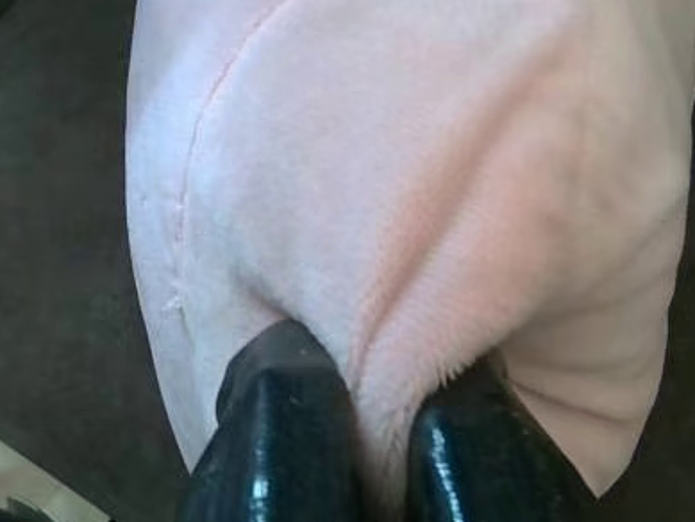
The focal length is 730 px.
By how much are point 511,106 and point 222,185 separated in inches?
1.50

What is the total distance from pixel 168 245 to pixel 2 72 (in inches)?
20.09

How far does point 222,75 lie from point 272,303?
39 millimetres

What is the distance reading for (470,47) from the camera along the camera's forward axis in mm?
94

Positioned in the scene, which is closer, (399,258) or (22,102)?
(399,258)

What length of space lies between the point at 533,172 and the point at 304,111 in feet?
0.096

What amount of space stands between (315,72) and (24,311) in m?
0.452

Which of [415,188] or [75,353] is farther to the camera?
[75,353]

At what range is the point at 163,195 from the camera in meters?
0.111

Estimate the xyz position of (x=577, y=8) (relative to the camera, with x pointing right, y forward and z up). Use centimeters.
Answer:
(3.1, 10.2, 3.4)

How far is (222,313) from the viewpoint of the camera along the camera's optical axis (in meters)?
0.100

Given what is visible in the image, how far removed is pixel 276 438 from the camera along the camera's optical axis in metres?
0.062

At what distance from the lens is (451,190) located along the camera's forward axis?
81 mm

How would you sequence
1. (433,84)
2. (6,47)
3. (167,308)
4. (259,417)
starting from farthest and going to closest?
(6,47) > (167,308) > (433,84) > (259,417)

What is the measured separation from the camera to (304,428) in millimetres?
63

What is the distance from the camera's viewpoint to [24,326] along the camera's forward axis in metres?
0.483

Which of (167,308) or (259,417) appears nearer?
(259,417)

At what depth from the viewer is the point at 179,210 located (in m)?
0.107

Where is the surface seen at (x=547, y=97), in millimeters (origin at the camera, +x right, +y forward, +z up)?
(24, 92, 20)

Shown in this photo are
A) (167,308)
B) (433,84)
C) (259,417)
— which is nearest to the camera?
(259,417)

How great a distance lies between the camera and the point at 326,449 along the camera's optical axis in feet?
0.203

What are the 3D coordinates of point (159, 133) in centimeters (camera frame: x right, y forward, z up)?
(-3.1, 11.5, 2.1)
